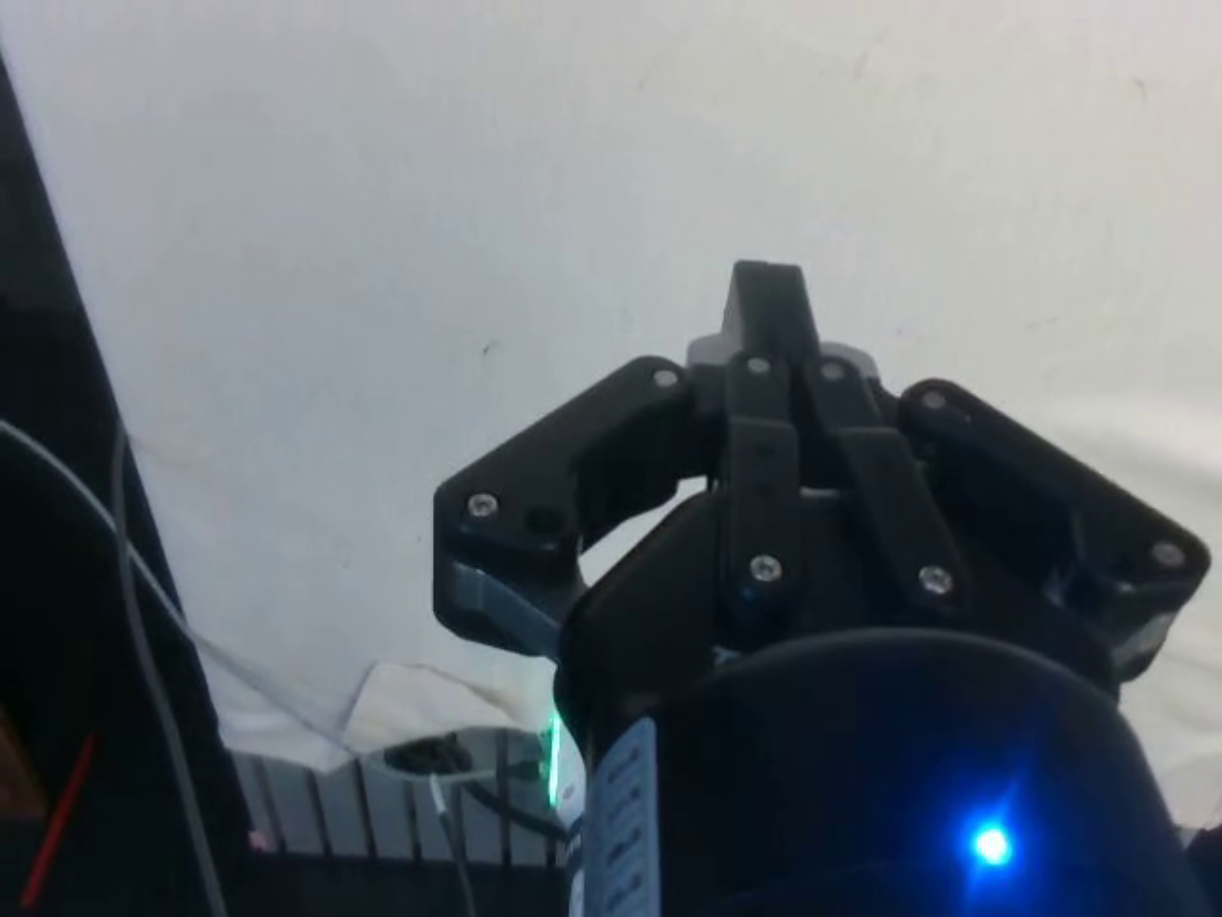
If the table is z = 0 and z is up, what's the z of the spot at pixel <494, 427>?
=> It's 0.0 inches up.
